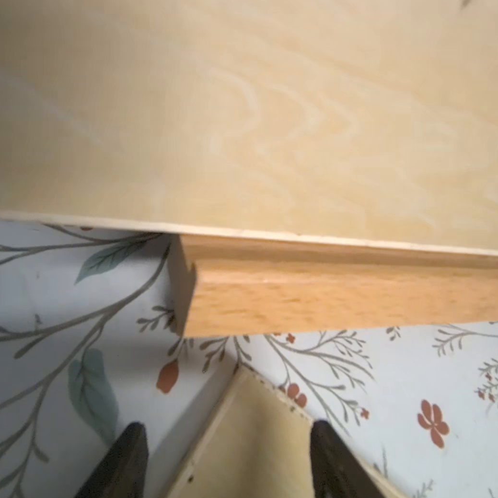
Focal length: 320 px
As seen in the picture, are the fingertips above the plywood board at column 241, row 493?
yes

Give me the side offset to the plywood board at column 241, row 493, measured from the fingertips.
5 millimeters right

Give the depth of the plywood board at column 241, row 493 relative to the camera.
103 millimeters

